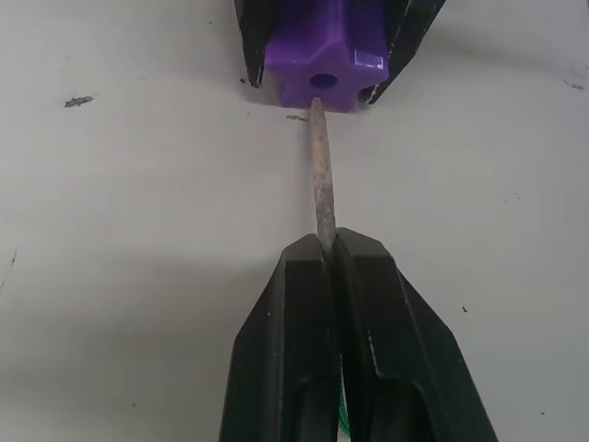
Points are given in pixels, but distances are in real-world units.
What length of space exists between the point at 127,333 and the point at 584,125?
153 mm

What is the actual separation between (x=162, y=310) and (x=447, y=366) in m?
0.07

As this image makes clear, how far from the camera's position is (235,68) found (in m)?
0.12

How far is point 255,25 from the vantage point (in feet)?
0.34

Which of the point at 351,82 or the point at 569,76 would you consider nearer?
the point at 351,82

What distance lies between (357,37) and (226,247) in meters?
0.06

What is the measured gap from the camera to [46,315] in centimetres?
9.9

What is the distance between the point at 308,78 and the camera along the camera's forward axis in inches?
4.31

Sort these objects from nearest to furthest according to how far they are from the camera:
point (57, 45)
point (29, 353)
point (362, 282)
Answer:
1. point (362, 282)
2. point (29, 353)
3. point (57, 45)

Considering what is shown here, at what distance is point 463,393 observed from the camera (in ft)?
0.20

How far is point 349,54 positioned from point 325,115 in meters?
0.03

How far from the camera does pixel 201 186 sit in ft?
0.37

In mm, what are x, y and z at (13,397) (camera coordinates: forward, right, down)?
(94, -64, 40)

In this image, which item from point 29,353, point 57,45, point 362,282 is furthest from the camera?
point 57,45

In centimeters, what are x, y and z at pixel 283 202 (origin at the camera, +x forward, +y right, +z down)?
(11.4, -0.3, -0.5)

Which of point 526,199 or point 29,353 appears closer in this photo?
point 29,353

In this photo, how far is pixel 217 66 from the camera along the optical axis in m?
0.12

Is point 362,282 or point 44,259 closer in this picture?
point 362,282

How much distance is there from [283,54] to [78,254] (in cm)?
7.2

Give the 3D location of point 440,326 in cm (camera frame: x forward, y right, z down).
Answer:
(6.8, 2.3, 1.7)

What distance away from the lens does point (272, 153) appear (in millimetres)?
118

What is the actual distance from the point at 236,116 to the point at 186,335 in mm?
61

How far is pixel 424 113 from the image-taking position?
12.8 centimetres
